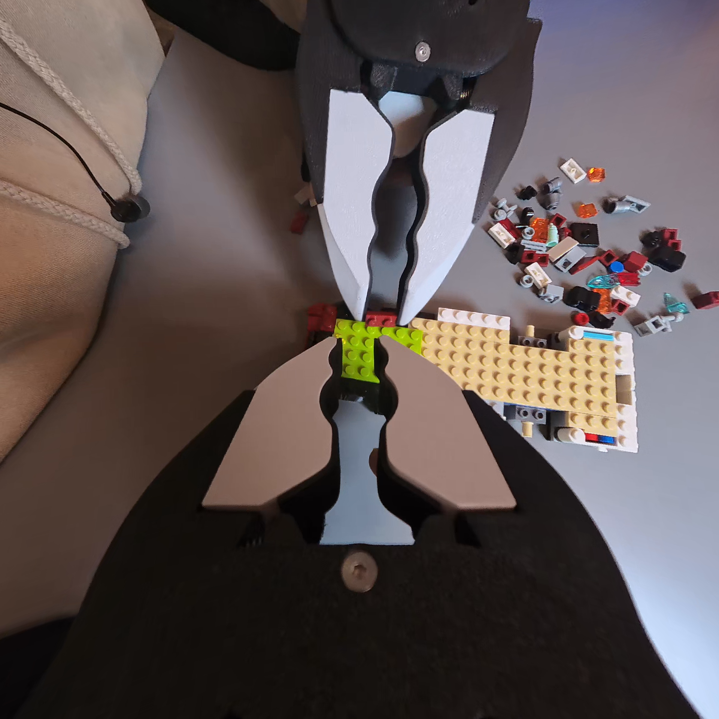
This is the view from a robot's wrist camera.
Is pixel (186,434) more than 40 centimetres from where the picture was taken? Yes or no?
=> no
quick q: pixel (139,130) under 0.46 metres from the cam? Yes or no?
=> yes
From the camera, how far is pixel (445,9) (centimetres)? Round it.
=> Roughly 11 centimetres.
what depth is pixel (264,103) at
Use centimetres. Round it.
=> Depth: 23 centimetres.
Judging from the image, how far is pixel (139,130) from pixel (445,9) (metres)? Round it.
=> Roughly 0.21 metres.
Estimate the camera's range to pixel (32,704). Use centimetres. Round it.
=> Roughly 4 centimetres.
